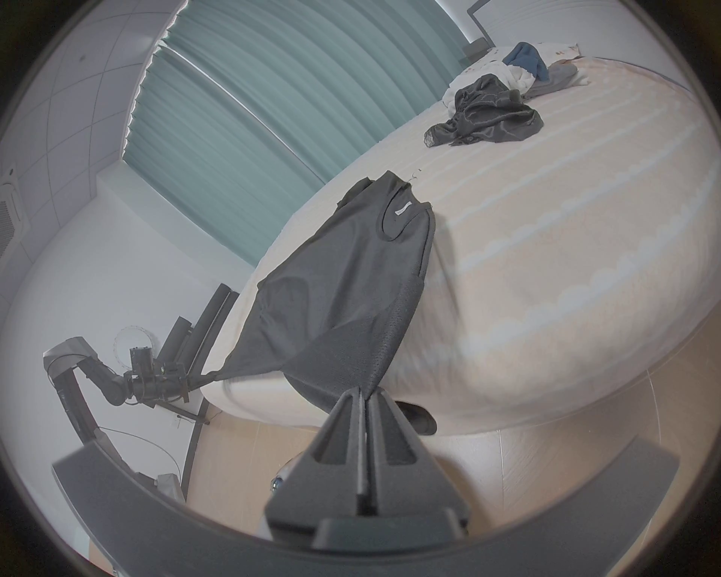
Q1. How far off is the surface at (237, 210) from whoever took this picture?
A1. 193.7cm.

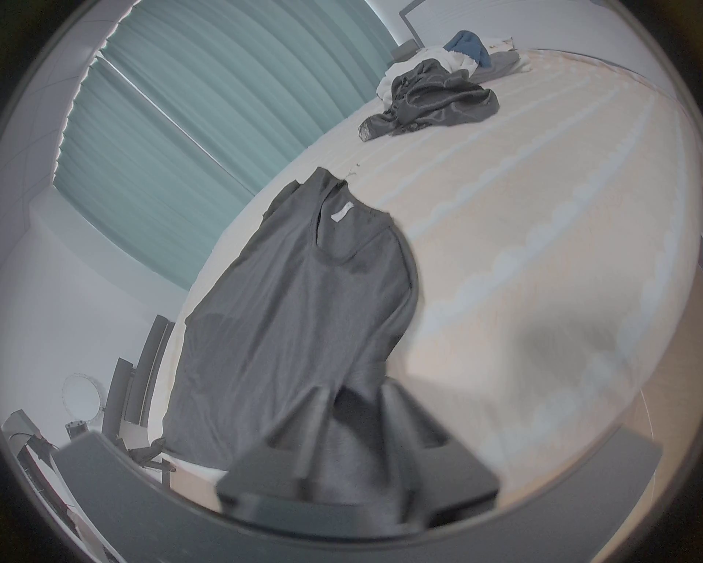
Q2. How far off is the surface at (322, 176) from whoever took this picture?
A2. 28.7cm.

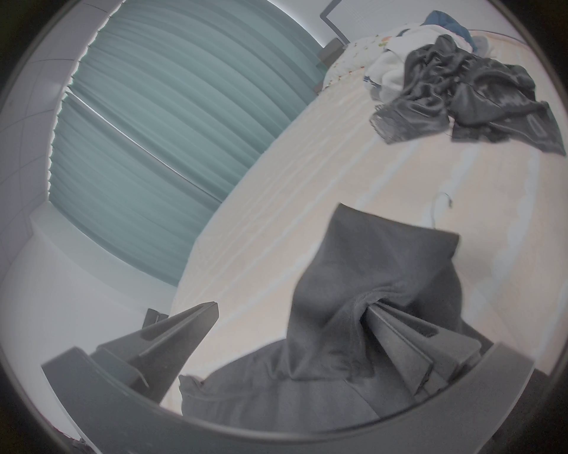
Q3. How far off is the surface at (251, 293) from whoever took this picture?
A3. 24.4cm.

